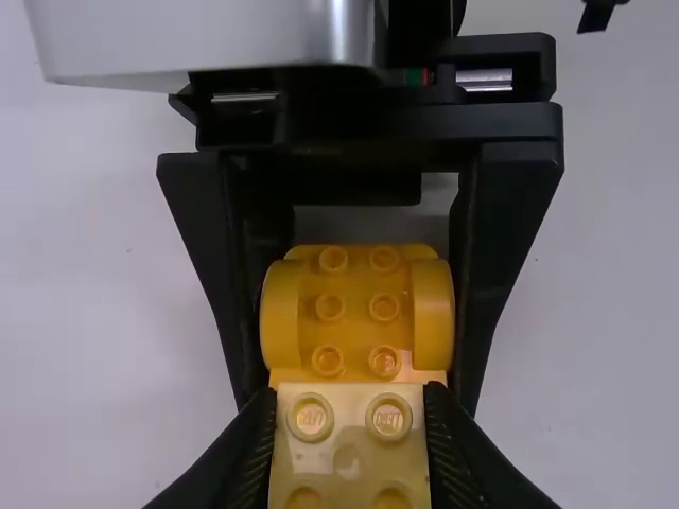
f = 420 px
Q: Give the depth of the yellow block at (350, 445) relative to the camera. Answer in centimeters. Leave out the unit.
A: 8.9
